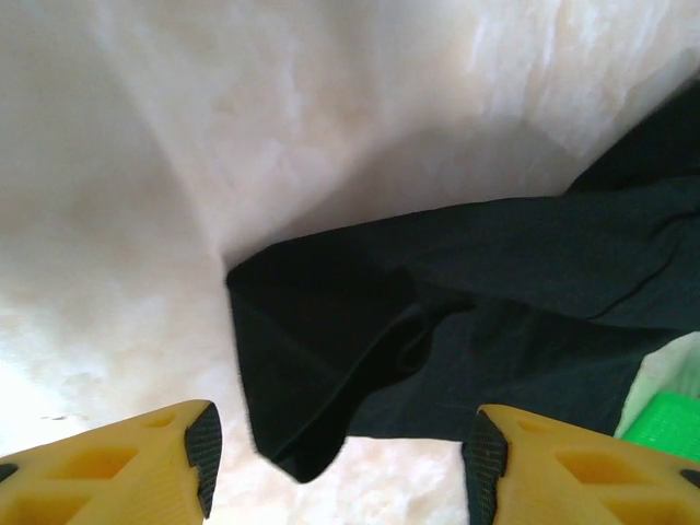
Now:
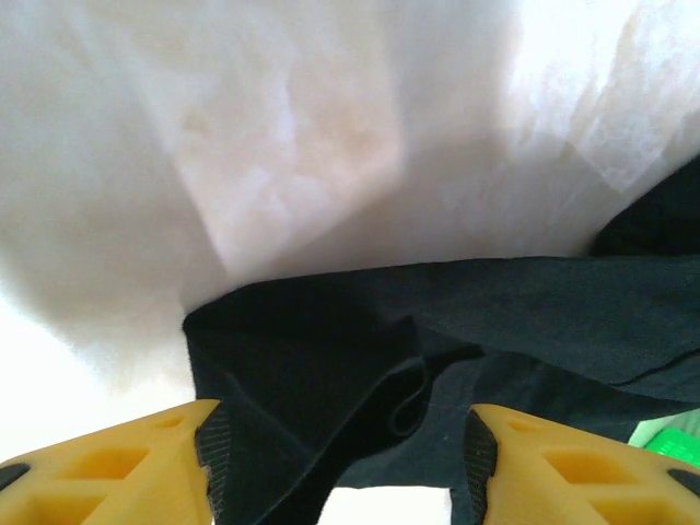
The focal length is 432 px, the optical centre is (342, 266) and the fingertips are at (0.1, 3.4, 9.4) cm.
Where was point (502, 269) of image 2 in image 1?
[480, 213]
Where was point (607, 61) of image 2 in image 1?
[548, 40]
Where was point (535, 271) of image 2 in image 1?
[508, 213]
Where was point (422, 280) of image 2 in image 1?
[415, 229]
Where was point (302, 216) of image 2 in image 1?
[309, 181]
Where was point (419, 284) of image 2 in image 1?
[412, 234]
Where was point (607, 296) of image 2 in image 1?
[571, 233]
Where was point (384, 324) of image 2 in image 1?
[386, 271]
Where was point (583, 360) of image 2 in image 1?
[559, 297]
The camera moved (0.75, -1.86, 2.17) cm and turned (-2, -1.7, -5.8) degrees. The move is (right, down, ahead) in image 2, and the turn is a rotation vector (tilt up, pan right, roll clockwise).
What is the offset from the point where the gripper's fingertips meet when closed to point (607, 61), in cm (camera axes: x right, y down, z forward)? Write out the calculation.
In image 1: (548, 40)
Lens distortion: small
Corrected for the turn = (548, 40) rotated by (2, 1.7, 5.8) degrees = (591, 40)
Parallax in y = 40 - 61 = -21 px
Pixels from centre = 40 - 266 = -226 px
Depth = (focal length · move down - pixels from centre · move ahead) / parallax = (432 · (-1.86) - (-226) · 2.17) / (-21) = (-803.52 - (-490.42)) / (-21) = -313.1 / (-21) = 14.9 cm
Right of the camera = (x - centre x) · depth / focal length = (607 - 342) · 14.9 / 432 = 9.1 cm
Down from the camera = (y - centre y) · depth / focal length = (61 - 266) · 14.9 / 432 = -7.1 cm
Offset = (right, down, depth) - fingertips = (9.1, -7.1, 14.9) - (0.1, 3.4, 9.4) = (9.0, -10.5, 5.5) cm
If I closed now, would that point be between the fingertips? no
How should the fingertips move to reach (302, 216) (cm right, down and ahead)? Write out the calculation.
In image 1: (309, 181)
Lens distortion: small
Corrected for the turn = (309, 181) rotated by (2, 1.7, 5.8) degrees = (331, 163)
Parallax in y = 163 - 216 = -53 px
Pixels from centre = 163 - 266 = -103 px
Depth = (focal length · move down - pixels from centre · move ahead) / parallax = (432 · (-1.86) - (-103) · 2.17) / (-53) = (-803.52 - (-223.51)) / (-53) = -580.01 / (-53) = 10.9 cm
Right of the camera = (x - centre x) · depth / focal length = (302 - 342) · 10.9 / 432 = -1.0 cm
Down from the camera = (y - centre y) · depth / focal length = (216 - 266) · 10.9 / 432 = -1.3 cm
Offset = (right, down, depth) - fingertips = (-1.0, -1.3, 10.9) - (0.1, 3.4, 9.4) = (-1.1, -4.7, 1.5) cm
If I closed now, would that point be between the fingertips? no
